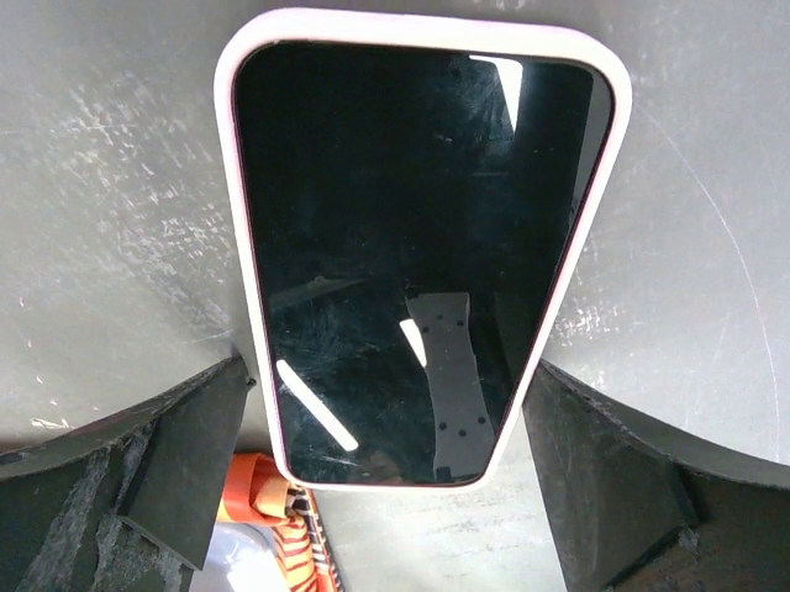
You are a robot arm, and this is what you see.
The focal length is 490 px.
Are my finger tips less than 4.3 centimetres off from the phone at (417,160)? no
